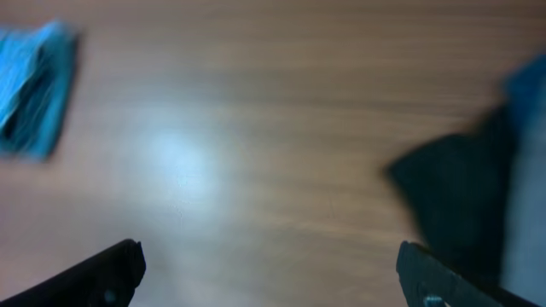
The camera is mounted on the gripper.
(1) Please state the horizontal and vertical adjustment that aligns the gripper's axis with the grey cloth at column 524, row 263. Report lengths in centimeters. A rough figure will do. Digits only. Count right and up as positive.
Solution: [23, -13]
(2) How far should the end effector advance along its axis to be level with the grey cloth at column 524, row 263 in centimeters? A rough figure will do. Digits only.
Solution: 12
